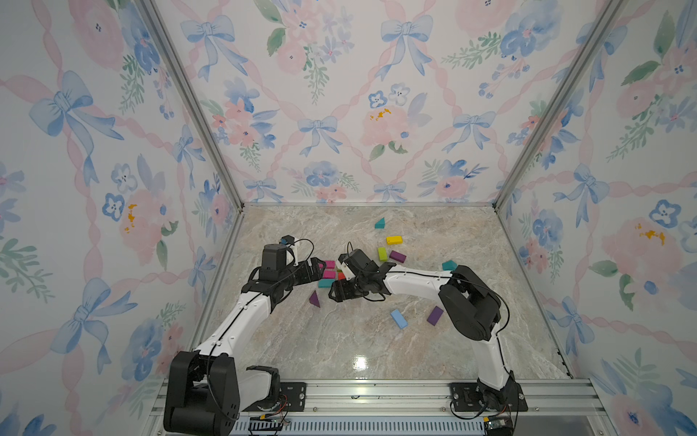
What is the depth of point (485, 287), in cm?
55.8
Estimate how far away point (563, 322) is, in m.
0.887
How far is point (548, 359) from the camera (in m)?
0.827
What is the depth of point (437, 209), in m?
1.221
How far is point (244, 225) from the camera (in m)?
1.170
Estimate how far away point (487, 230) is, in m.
1.145
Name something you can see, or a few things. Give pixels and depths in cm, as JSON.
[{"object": "purple triangular block", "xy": [314, 299], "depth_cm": 92.6}, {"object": "purple rectangular block", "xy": [434, 317], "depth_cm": 90.4}, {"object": "dark purple small block", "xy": [400, 257], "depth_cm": 105.7}, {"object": "yellow small block", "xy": [391, 241], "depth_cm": 110.1}]
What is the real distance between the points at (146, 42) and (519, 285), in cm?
136.8
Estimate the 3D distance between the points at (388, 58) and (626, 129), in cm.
65.4
